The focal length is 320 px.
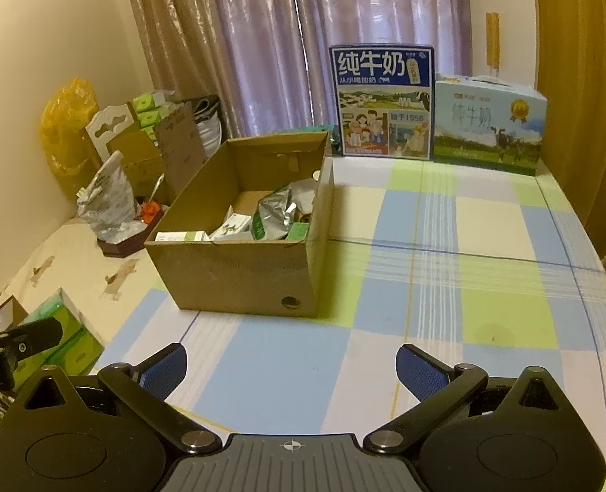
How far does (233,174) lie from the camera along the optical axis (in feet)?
2.122

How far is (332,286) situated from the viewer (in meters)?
0.451

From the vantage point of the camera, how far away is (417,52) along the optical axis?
549 mm

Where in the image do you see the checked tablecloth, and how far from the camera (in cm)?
(443,273), 44.4 cm

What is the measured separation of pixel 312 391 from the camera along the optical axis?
0.329 meters

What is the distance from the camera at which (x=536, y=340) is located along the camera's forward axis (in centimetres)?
32.5

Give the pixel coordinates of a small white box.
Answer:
(231, 226)

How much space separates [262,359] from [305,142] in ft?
1.326

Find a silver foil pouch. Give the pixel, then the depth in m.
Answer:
(275,213), 0.520 m

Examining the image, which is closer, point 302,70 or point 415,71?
point 415,71

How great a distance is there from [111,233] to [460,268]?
113.6 cm

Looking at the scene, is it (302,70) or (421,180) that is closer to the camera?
(421,180)

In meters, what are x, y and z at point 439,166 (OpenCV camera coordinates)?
(0.319, -0.188, 0.685)

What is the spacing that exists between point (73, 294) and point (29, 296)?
315 millimetres

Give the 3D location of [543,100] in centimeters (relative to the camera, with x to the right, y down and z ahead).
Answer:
(52.5, -33.0, 49.9)

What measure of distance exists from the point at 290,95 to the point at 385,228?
1.349 metres

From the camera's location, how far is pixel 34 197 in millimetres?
1168

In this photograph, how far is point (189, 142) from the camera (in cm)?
138.3

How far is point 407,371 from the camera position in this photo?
0.366ft

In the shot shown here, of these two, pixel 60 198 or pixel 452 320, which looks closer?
pixel 452 320
